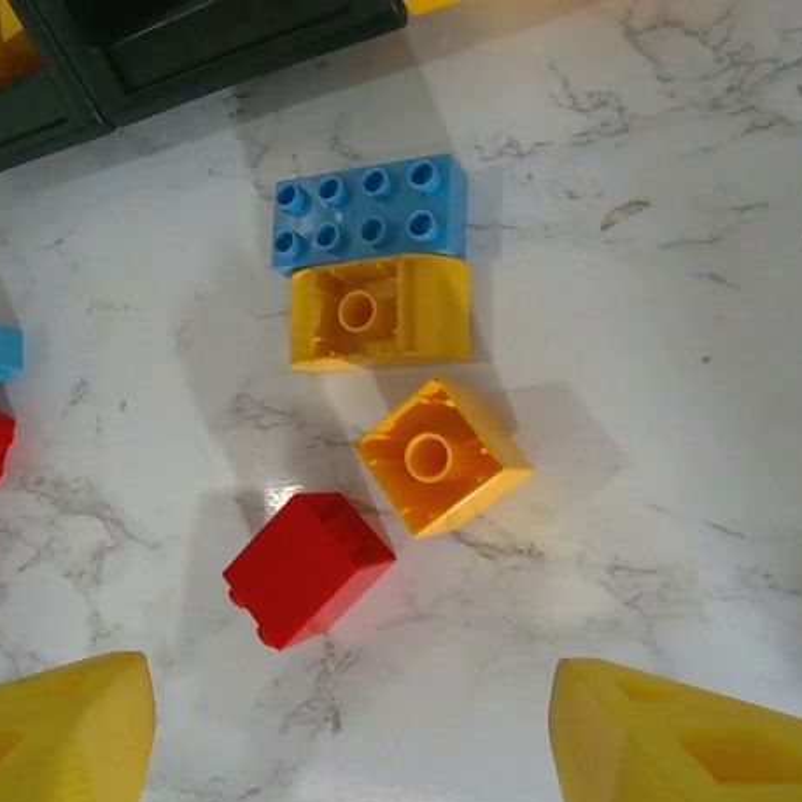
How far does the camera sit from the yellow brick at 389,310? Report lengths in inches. The depth is 8.6 inches.
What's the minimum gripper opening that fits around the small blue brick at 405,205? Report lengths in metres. About 0.028 metres.
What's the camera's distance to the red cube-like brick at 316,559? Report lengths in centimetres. About 20.7 centimetres from the camera.
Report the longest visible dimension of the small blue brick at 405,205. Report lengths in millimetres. I'd guess 66 millimetres.
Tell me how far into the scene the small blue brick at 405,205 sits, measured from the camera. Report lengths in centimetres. It's about 21.7 centimetres away.
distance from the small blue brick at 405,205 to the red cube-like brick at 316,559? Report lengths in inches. Roughly 4.5 inches in a straight line.
